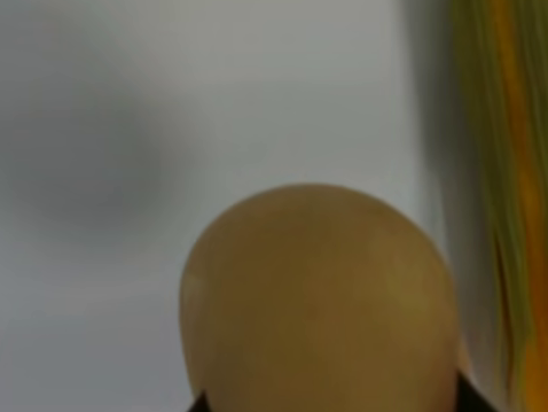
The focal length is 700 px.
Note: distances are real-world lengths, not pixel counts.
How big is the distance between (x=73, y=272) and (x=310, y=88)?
3.42 inches

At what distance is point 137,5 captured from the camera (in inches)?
7.87

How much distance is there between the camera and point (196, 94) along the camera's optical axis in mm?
203

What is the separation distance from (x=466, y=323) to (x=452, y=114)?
64mm

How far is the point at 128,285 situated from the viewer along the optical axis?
0.679 feet

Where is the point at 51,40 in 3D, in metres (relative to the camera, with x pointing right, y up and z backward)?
(-0.062, 0.046, -0.200)

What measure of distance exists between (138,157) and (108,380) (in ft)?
0.218

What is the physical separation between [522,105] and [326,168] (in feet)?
0.191

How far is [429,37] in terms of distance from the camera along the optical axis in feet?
0.670

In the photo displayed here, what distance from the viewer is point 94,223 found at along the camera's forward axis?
0.205 metres

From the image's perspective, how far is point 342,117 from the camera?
0.674 ft

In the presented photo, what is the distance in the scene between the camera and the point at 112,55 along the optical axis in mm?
201

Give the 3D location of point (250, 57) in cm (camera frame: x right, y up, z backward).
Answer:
(-0.7, 4.3, -20.2)

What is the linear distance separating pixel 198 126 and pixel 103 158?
29 mm

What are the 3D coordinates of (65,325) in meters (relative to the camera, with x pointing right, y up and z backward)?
(-0.061, -0.035, -0.207)

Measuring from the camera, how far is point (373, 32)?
0.667 feet

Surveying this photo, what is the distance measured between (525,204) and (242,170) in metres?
0.080

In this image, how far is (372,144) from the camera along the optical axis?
8.14 inches
